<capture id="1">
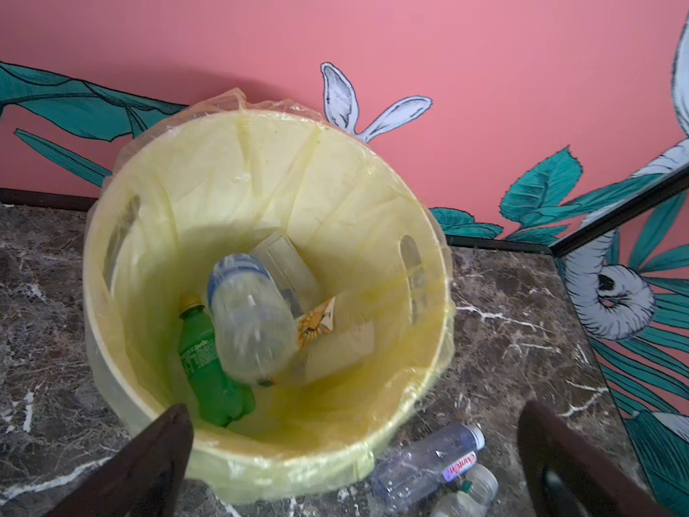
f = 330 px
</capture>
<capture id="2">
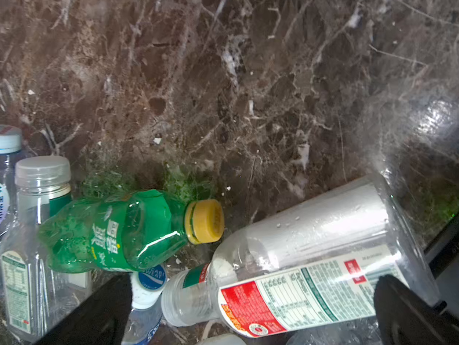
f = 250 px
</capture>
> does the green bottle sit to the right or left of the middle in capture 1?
left
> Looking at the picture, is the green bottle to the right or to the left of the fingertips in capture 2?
left
